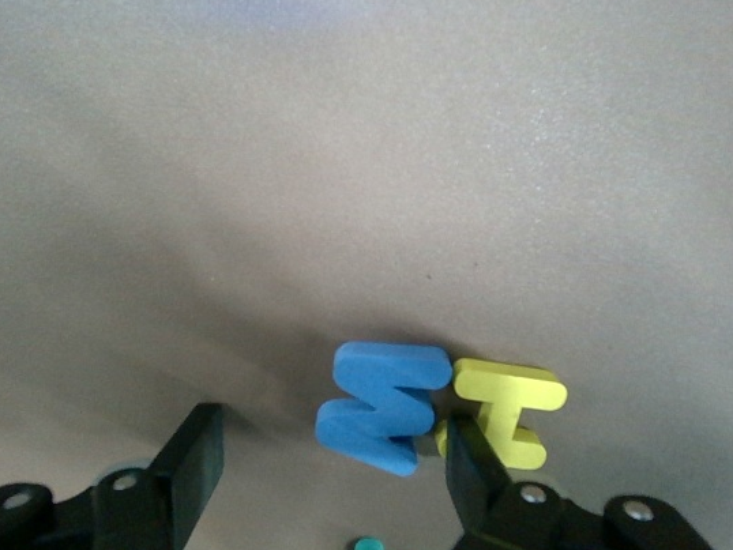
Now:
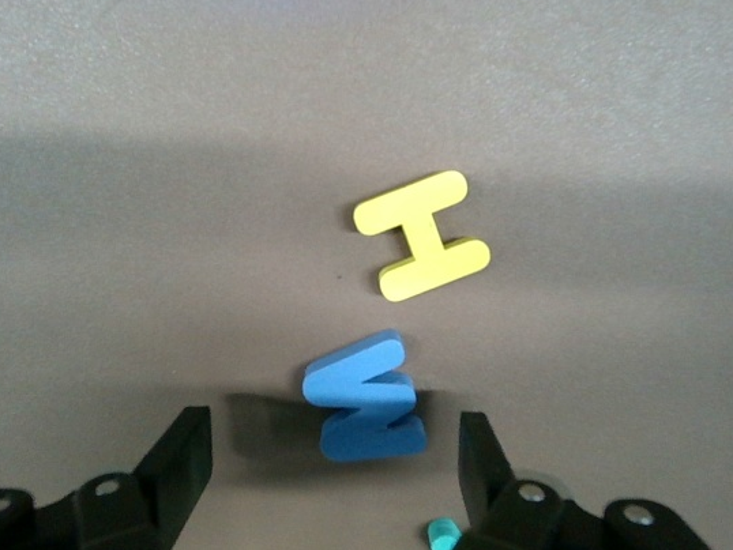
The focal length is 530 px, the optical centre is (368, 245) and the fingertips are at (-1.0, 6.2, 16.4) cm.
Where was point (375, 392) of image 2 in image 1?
[399, 401]
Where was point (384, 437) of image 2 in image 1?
[380, 447]
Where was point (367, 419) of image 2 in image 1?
[376, 422]
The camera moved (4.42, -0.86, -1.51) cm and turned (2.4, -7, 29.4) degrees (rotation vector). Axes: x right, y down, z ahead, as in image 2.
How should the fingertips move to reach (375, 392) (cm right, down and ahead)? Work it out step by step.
In image 1: (399, 401)
Lens distortion: small
Corrected for the turn = (399, 401) rotated by (-2.4, 7, -29.4) degrees = (544, 375)
Shift in x = 544 - 375 = 169 px
Pixels from centre = 544 - 368 = 176 px
Depth = (focal length · move right - pixels from centre · move ahead) / shift = (530 · 4.42 - 176 · (-1.51)) / 169 = (2342.6 - (-265.76)) / 169 = 2608.36 / 169 = 15.4 cm
Right of the camera = (x - centre x) · depth / focal length = (375 - 368) · 15.4 / 530 = 0.2 cm
Down from the camera = (y - centre y) · depth / focal length = (392 - 245) · 15.4 / 530 = 4.3 cm
From the fingertips = (right, down, depth) - fingertips = (0.2, 4.3, 15.4) - (-1.0, 6.2, 16.4) = (1.2, -1.9, -1.0) cm
Is that point where the fingertips would close? no
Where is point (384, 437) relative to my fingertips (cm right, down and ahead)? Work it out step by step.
In image 1: (380, 447)
Lens distortion: small
Corrected for the turn = (380, 447) rotated by (-2.4, 7, -29.4) degrees = (551, 427)
Shift in x = 551 - 384 = 167 px
Pixels from centre = 551 - 368 = 183 px
Depth = (focal length · move right - pixels from centre · move ahead) / shift = (530 · 4.42 - 183 · (-1.51)) / 167 = (2342.6 - (-276.33)) / 167 = 2618.93 / 167 = 15.7 cm
Right of the camera = (x - centre x) · depth / focal length = (384 - 368) · 15.7 / 530 = 0.5 cm
Down from the camera = (y - centre y) · depth / focal length = (437 - 245) · 15.7 / 530 = 5.7 cm
From the fingertips = (right, down, depth) - fingertips = (0.5, 5.7, 15.7) - (-1.0, 6.2, 16.4) = (1.5, -0.5, -0.7) cm
Is that point where the fingertips would close? yes
